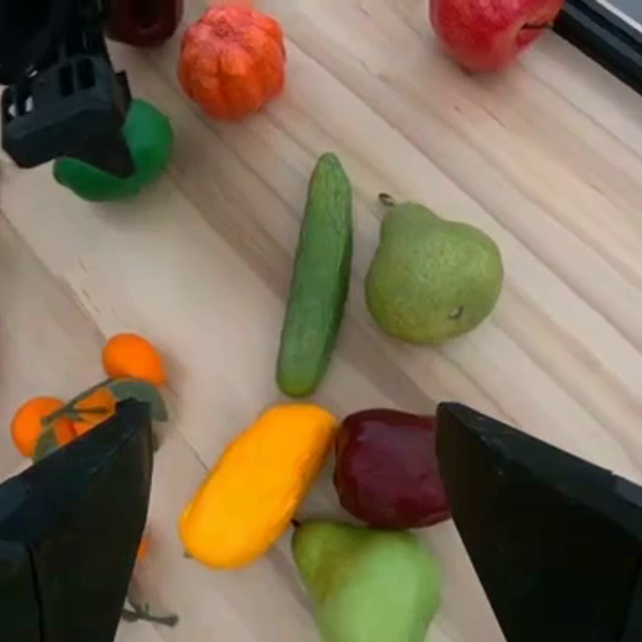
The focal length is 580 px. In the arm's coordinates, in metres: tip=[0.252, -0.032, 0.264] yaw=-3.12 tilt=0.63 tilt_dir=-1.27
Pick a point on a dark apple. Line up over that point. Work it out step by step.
Dark apple: pixel (391, 468)
Where the gripper would land: (344, 453)
Offset right in the image ≈ 0.025 m
Offset up in the image ≈ -0.008 m
Image right, in the arm's axes = (cos(yaw), sin(yaw)) = (cos(-3.12), sin(-3.12)) = (-1.000, -0.022)
Image up, in the arm's axes = (-sin(yaw), cos(yaw)) = (0.022, -1.000)
Move = offset right × image right + offset up × image up = 0.025 × (-1.000, -0.022) + (-0.008) × (0.022, -1.000) = (-0.025, 0.007) m
New position = tip + move = (0.252, -0.032) + (-0.025, 0.007) = (0.227, -0.025) m
Distance to move = √((-0.025)² + 0.007²) = 0.026 m
Lined up to begin with (within 0.02 m)? 0.026 ≥ 0.02, so no
